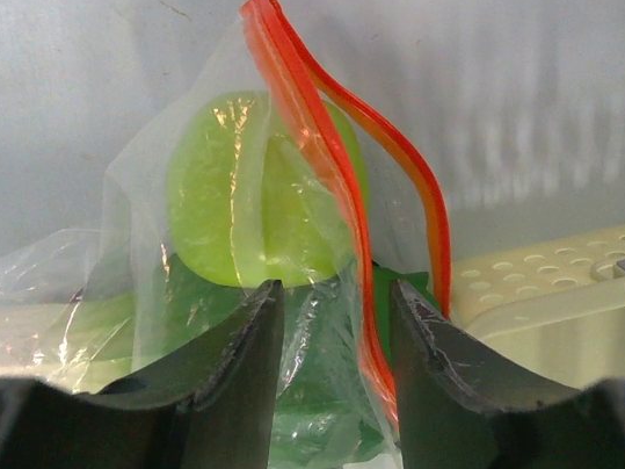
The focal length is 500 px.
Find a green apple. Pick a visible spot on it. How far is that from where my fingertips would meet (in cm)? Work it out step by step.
Where the fingertips would meet: pixel (334, 292), depth ~ 14.9 cm
Green apple: pixel (259, 230), depth ~ 17.0 cm
Ahead = object depth - fingertip depth = 17.0 - 14.9 = 2.1 cm
Right of the fingertips ~ -2.6 cm
Down from the fingertips ~ -1.8 cm
Total distance = sqrt(ahead**2 + right**2 + down**2) = sqrt(2.1**2 + (-2.6)**2 + (-1.8)**2) = 3.8 cm
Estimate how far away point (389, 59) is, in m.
0.222
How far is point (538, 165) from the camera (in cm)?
23.7
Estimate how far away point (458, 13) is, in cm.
21.7
